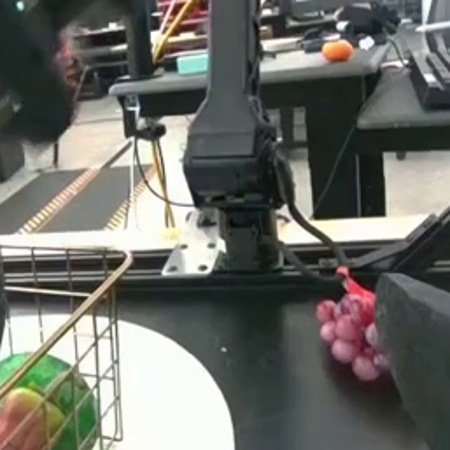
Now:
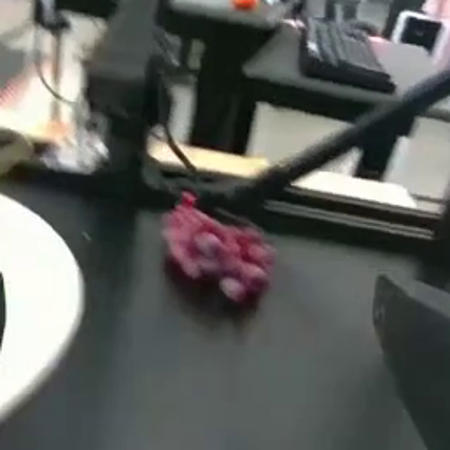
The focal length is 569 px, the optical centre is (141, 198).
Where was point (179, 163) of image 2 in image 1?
[316, 241]
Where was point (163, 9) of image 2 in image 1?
[254, 79]
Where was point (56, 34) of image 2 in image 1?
[155, 141]
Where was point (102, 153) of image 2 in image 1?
[221, 249]
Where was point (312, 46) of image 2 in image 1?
[429, 77]
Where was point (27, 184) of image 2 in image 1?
[147, 303]
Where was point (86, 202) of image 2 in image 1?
[218, 309]
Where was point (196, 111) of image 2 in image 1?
[316, 180]
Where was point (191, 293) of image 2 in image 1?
[372, 400]
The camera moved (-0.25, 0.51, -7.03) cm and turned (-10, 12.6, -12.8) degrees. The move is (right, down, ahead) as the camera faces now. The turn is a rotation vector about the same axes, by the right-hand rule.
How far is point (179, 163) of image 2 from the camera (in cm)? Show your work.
In image 1: (316, 241)
Lens distortion: small
Corrected for the turn = (316, 241) rotated by (10, -12.6, 12.8) degrees = (184, 165)
Parallax in x = 184 - 179 = 5 px, too small to triangulate
Depth ≈ 66.6 cm
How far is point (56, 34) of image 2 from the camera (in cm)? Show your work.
In image 1: (155, 141)
Lens distortion: small
Corrected for the turn = (155, 141) rotated by (10, -12.6, 12.8) degrees = (52, 27)
Parallax in y = 27 - 34 = -7 px, too small to triangulate
Depth ≈ 116.8 cm
